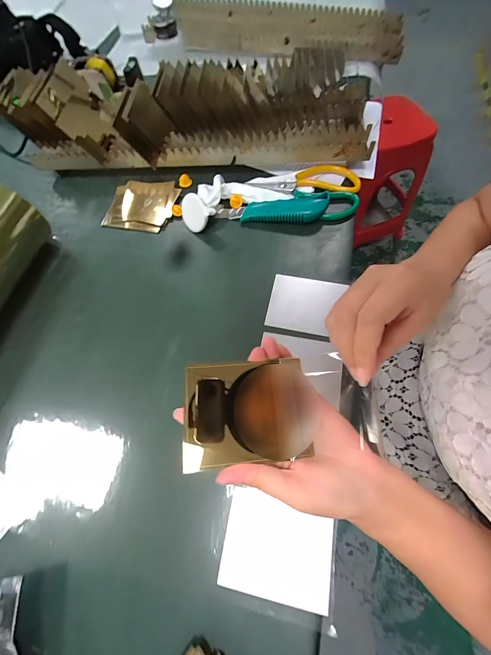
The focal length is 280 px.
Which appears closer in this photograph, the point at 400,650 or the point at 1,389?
the point at 1,389

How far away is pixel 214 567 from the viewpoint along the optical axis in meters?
0.27

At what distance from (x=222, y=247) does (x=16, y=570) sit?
0.42m

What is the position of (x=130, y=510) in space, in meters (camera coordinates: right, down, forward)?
(-0.124, 0.197, 0.299)

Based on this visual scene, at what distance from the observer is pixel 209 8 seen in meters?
0.57

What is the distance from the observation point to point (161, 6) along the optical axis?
0.43 metres

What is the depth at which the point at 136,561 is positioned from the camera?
27.2 centimetres

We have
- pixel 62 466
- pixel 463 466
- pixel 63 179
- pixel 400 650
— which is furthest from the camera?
pixel 400 650

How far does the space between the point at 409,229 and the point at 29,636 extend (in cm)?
160.0

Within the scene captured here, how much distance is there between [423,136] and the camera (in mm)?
890

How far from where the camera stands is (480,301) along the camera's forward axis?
0.790ft

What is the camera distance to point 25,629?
249 mm

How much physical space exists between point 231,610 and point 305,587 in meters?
0.07

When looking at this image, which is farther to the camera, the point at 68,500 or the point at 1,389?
the point at 1,389

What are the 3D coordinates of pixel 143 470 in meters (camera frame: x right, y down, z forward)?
(-0.119, 0.166, 0.324)

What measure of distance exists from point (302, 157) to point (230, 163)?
117 millimetres

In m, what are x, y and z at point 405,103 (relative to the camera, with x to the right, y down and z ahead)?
(0.490, -0.688, 0.856)

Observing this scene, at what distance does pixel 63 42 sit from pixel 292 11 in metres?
0.51

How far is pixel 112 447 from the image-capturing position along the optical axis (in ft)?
1.09

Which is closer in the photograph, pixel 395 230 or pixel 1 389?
pixel 1 389

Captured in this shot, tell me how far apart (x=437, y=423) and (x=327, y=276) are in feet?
0.71

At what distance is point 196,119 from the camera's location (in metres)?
0.43

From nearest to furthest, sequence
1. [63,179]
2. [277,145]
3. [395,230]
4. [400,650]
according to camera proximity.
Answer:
[277,145] → [63,179] → [400,650] → [395,230]
